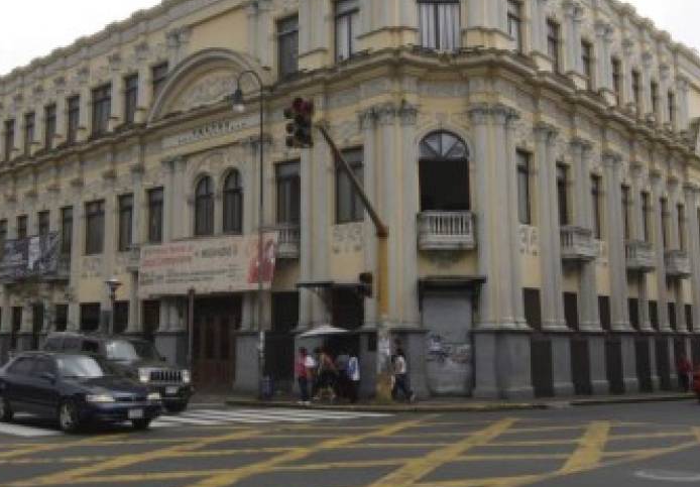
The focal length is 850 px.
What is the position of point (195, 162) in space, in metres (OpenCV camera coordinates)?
(-6.32, -3.29, 34.39)

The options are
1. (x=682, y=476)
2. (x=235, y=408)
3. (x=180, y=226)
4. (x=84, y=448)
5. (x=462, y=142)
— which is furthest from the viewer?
(x=180, y=226)

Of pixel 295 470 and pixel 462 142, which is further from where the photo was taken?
pixel 462 142

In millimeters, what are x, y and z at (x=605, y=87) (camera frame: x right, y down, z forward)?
(10689, -6583, 36338)

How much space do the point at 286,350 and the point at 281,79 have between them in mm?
9971

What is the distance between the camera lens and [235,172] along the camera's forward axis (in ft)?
109

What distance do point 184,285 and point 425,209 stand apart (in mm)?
10117

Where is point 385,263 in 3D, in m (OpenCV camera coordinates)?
(1.04, 0.58, 25.46)

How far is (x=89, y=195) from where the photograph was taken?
39550 millimetres

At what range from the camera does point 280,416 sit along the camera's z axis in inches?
809

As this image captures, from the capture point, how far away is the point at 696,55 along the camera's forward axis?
46.2 metres

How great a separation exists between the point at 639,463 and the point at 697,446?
2.93m

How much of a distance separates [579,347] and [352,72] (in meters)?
12.6

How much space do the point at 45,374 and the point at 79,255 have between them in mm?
23861

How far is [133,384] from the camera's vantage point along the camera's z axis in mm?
16235

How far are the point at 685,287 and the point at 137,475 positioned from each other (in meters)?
35.1

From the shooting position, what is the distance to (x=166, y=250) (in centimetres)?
3341

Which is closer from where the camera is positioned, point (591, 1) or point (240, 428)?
point (240, 428)

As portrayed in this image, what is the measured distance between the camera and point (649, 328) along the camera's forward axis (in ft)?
117

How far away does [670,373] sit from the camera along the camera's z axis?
36825mm

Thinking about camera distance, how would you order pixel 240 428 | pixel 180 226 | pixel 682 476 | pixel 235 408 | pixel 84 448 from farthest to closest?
pixel 180 226, pixel 235 408, pixel 240 428, pixel 84 448, pixel 682 476

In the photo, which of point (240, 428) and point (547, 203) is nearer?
point (240, 428)

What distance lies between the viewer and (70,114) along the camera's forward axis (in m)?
42.1
